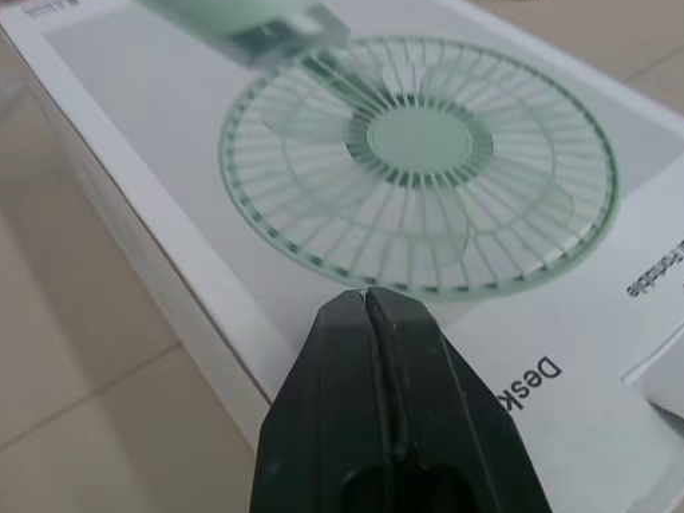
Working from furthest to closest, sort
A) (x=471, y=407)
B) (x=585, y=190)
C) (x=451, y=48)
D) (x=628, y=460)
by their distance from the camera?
(x=451, y=48) → (x=585, y=190) → (x=628, y=460) → (x=471, y=407)

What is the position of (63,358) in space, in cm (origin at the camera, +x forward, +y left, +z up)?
(20.8, 11.1, -4.1)

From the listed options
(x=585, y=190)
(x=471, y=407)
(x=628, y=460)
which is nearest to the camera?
(x=471, y=407)

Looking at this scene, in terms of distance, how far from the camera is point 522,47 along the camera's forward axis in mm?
186

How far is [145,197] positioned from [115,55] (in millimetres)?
69

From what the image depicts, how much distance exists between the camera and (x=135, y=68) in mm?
168

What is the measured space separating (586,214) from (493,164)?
2.8cm

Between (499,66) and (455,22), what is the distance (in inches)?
1.20

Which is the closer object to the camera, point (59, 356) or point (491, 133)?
point (491, 133)

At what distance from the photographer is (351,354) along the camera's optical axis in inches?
2.83

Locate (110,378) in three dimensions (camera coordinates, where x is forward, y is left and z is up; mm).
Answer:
(203, 90, -47)

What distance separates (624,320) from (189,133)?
0.395 ft

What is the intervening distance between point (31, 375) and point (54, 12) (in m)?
0.135

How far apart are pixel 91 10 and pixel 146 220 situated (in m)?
0.110

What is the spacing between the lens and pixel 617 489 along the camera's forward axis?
0.093 meters

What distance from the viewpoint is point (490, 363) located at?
108mm

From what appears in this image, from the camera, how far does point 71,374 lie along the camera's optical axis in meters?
0.203

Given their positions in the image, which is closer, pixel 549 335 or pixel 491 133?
pixel 549 335

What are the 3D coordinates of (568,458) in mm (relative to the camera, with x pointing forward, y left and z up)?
(96, -42, -37)

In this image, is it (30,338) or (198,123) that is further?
(30,338)

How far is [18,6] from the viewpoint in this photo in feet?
0.631

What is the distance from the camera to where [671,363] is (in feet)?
0.361

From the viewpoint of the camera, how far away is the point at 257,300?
11.4 cm
